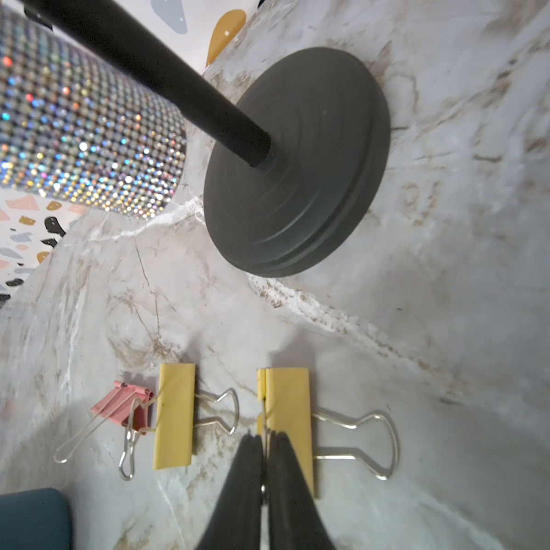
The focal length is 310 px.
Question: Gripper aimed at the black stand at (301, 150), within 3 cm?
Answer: No

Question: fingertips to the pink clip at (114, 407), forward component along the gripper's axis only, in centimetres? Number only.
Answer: 9.2

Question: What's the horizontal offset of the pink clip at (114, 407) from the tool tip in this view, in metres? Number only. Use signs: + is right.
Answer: -0.108

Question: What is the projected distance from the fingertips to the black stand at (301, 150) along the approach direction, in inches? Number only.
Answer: 3.3

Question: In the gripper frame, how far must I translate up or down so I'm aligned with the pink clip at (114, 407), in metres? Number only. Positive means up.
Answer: -0.089

